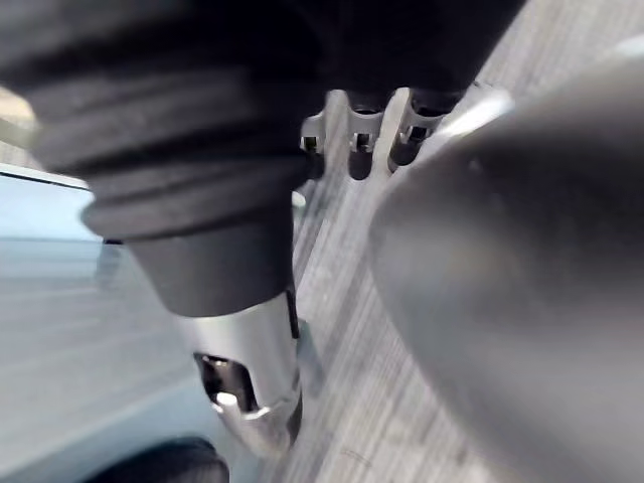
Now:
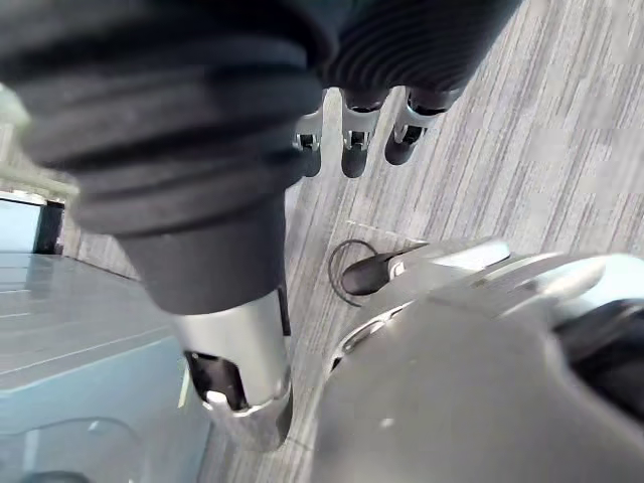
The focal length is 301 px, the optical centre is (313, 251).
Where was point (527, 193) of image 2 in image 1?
out of view
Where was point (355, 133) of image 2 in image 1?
on the gripper
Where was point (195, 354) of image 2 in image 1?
on the gripper
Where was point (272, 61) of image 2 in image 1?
on the gripper
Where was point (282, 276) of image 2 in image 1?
on the gripper
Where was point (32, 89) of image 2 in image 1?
on the gripper
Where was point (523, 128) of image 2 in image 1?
out of view
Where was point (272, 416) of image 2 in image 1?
on the gripper
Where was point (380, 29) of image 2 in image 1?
on the gripper
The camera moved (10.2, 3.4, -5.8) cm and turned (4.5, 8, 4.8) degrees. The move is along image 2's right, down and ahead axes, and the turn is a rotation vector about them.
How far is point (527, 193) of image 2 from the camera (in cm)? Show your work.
In image 1: out of view, so can't triangulate
Estimated depth: about 53.2 cm
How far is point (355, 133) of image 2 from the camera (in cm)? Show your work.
In image 1: it moves with the camera, so can't triangulate
Estimated depth: about 17.1 cm
